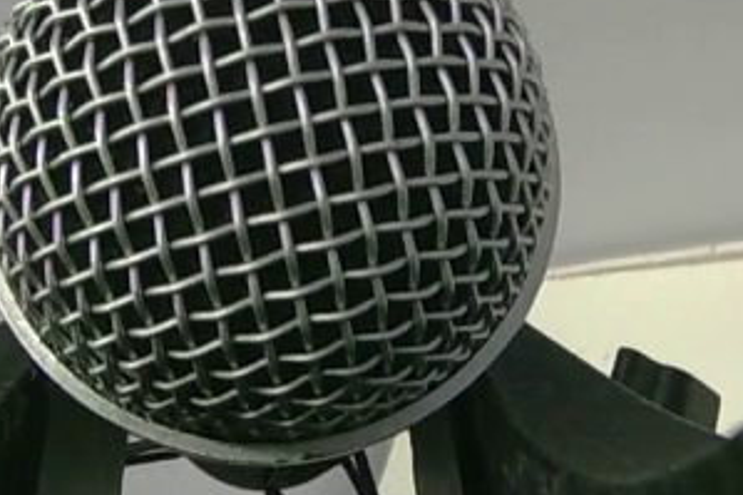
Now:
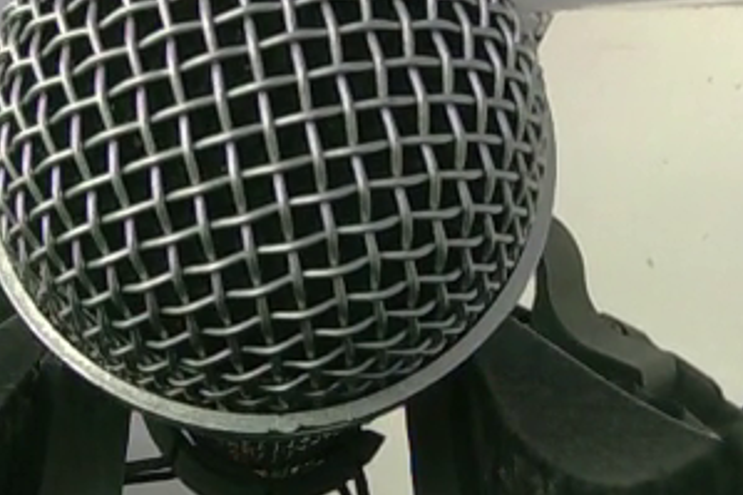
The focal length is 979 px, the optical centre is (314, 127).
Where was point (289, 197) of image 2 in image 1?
moved
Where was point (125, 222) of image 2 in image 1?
moved
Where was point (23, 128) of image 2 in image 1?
moved
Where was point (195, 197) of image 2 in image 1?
moved
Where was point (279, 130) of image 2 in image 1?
moved
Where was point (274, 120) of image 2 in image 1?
moved
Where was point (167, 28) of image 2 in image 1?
moved
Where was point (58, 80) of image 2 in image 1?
moved
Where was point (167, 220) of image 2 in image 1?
moved
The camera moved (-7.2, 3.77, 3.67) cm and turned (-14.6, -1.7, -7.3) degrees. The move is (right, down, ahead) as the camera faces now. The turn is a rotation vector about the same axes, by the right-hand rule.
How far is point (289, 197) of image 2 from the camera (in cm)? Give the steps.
Match in image 1: it moved, so can't triangulate
Depth ≈ 7.8 cm
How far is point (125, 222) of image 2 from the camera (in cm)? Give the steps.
Match in image 1: it moved, so can't triangulate
Depth ≈ 7.8 cm
